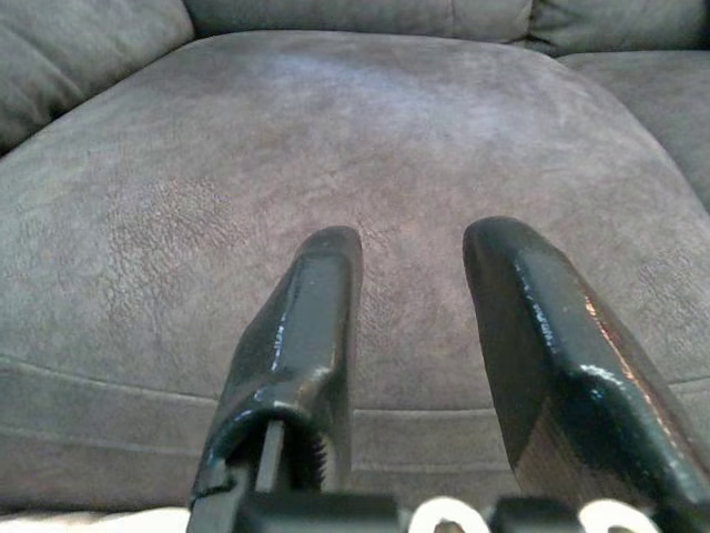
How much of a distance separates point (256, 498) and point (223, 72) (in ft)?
1.258

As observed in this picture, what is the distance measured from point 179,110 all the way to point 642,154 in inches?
13.04

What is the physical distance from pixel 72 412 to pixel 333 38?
16.55 inches

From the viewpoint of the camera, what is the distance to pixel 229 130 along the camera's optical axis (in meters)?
0.295

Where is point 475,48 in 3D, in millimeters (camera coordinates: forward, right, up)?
(476, 129, 218)

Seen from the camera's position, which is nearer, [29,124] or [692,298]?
[692,298]

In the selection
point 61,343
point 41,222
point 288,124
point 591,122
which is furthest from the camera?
point 591,122

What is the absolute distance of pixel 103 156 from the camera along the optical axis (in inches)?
10.96

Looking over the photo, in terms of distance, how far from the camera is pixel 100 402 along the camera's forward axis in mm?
223

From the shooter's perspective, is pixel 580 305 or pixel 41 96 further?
pixel 41 96

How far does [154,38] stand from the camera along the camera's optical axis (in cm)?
47.7

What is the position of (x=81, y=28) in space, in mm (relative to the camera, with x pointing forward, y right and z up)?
(380, -230, 190)

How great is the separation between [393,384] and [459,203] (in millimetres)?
108

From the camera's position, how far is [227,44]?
46.8 cm

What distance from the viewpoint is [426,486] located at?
24.7 cm

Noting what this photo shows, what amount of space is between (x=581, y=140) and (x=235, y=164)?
0.237 metres

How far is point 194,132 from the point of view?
0.294 m

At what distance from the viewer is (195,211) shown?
0.813ft

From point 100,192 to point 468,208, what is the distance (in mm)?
211

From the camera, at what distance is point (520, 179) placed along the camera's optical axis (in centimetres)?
27.4

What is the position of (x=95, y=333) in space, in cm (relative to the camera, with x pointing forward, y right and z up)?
(22.0, -12.7, -3.9)

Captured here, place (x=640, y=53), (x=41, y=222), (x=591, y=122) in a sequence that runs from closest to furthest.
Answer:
(x=41, y=222) < (x=591, y=122) < (x=640, y=53)

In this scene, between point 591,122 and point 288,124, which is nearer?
point 288,124
